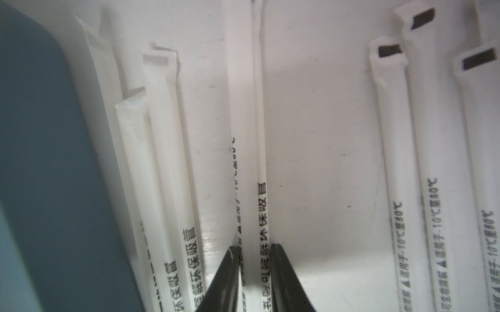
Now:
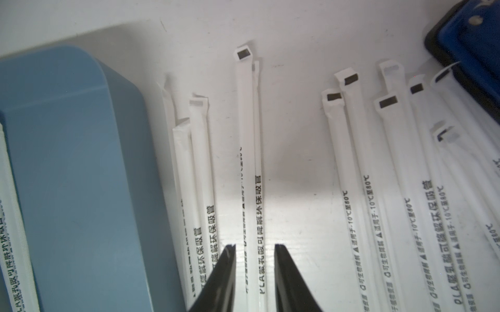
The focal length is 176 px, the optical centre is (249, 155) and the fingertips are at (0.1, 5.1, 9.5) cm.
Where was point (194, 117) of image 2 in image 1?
[153, 85]
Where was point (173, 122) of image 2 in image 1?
[118, 93]
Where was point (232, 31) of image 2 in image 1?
out of view
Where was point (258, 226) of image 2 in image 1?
[263, 258]
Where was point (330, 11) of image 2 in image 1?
out of view
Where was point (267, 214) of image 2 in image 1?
[277, 238]
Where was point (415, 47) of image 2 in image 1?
out of view
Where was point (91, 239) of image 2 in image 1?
out of view
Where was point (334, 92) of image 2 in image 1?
[390, 43]
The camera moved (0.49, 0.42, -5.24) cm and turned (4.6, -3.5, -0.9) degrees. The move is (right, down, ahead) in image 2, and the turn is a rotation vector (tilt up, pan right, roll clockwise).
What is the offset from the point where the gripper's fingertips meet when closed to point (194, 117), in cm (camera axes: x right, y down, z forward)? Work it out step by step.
Match in image 1: (153, 85)
Lens distortion: small
With the camera's turn undone = (153, 85) rotated by (-4.6, 3.5, 0.9) degrees = (170, 101)
Disparity in x = 170 - 194 = -24 px
Pixels from centre = 170 - 249 = -79 px
Depth = (focal length · move right - pixels from centre · move ahead) / disparity = (176 · 0.49 - (-79) · (-5.24)) / (-24) = (86.24 - 413.96) / (-24) = -327.72 / (-24) = 13.7 cm
Right of the camera ≈ -4.3 cm
Down from the camera ≈ -2.8 cm
Offset = (right, down, depth) - fingertips = (-4.3, -2.8, 13.7) - (0.1, 5.1, 9.5) = (-4.4, -7.9, 4.2) cm
Between the fingers? no
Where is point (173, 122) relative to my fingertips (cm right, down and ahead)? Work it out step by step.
Match in image 1: (118, 93)
Lens distortion: small
With the camera's turn undone = (118, 93) rotated by (-4.6, 3.5, 0.9) degrees = (138, 109)
Disparity in x = 138 - 173 = -35 px
Pixels from centre = 138 - 249 = -111 px
Depth = (focal length · move right - pixels from centre · move ahead) / disparity = (176 · 0.49 - (-111) · (-5.24)) / (-35) = (86.24 - 581.64) / (-35) = -495.4 / (-35) = 14.2 cm
Right of the camera ≈ -6.1 cm
Down from the camera ≈ -2.5 cm
Offset = (right, down, depth) - fingertips = (-6.1, -2.5, 14.2) - (0.1, 5.1, 9.5) = (-6.2, -7.6, 4.7) cm
Between the fingers? no
